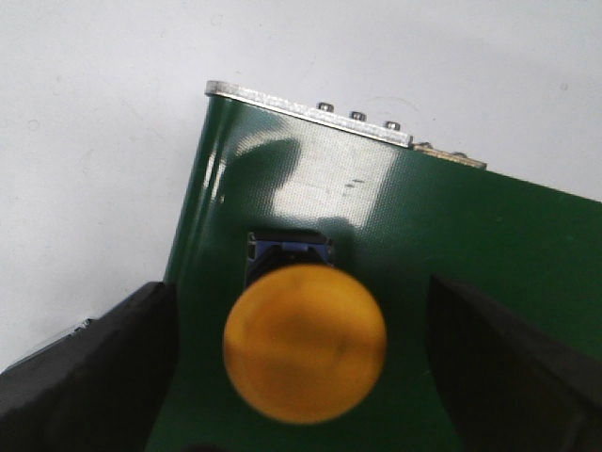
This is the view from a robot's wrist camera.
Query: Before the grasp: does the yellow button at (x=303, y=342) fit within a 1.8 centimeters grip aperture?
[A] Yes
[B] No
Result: [B]
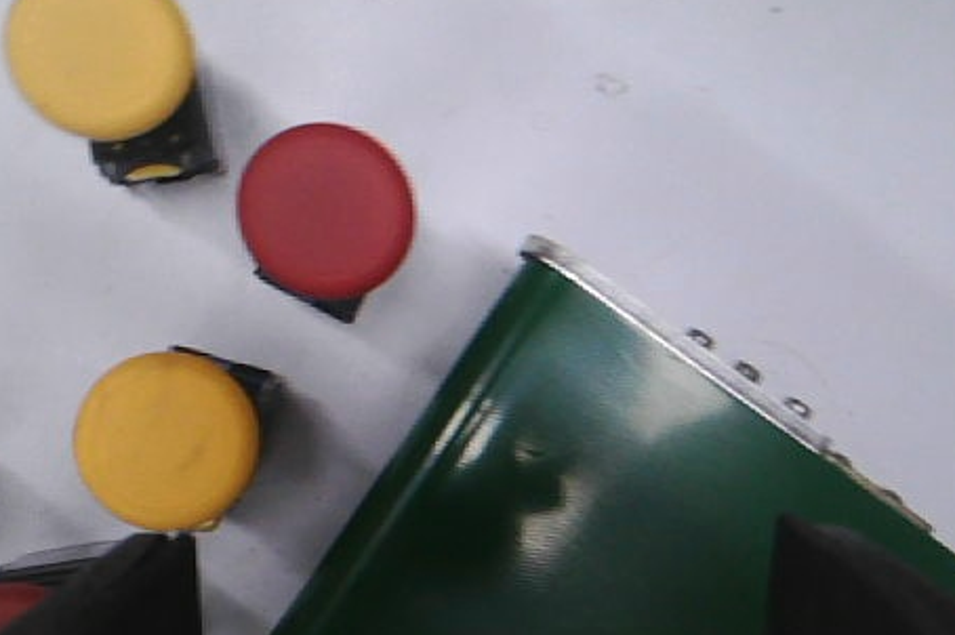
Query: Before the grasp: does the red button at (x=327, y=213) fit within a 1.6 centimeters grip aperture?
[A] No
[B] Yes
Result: [A]
